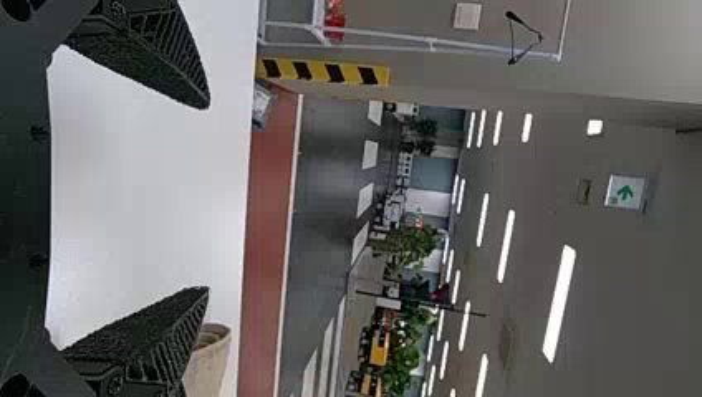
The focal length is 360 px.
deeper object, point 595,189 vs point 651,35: point 595,189
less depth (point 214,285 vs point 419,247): point 214,285
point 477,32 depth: 1.82 m
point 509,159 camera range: 6.84 m
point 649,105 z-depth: 1.79 m
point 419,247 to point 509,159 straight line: 3.37 m
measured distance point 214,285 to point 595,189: 3.87 m
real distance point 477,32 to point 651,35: 0.78 m
